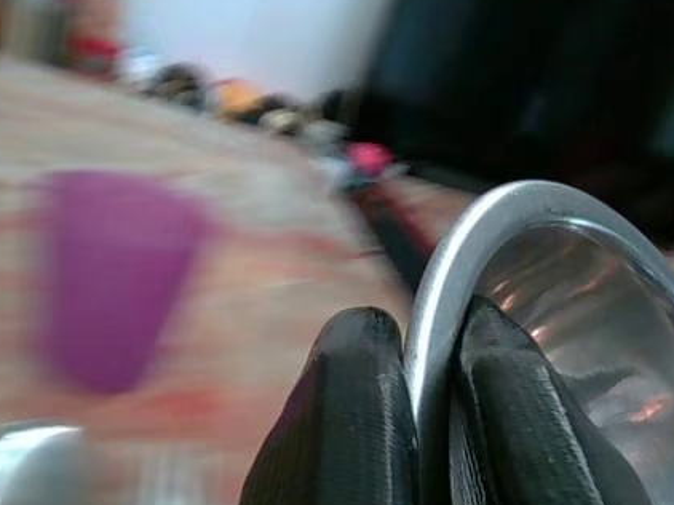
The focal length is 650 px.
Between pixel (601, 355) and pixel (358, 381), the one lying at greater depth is pixel (601, 355).
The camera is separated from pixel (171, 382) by 295 millimeters.
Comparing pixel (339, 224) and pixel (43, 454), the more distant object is pixel (339, 224).
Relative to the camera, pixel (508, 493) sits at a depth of 59 millimeters.
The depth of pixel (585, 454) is 62 millimeters.
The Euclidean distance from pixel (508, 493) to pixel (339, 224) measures 519 millimeters.
